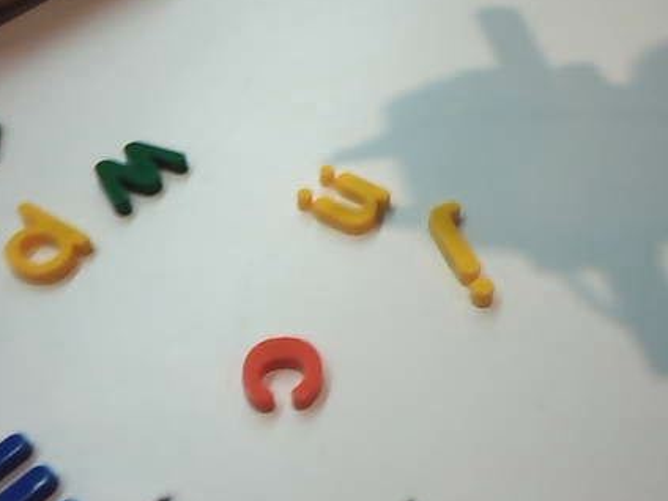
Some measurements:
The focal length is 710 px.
Question: Which one is more in the foreground, the spot at pixel x=300, y=320 or the spot at pixel x=371, y=497?
Answer: The spot at pixel x=371, y=497 is closer.

Question: Say the depth of the spot at pixel x=233, y=112.
Answer: That's 290 millimetres.

Question: What's the length of the vector from the spot at pixel x=229, y=30 to the spot at pixel x=300, y=320?
Answer: I get 162 millimetres.

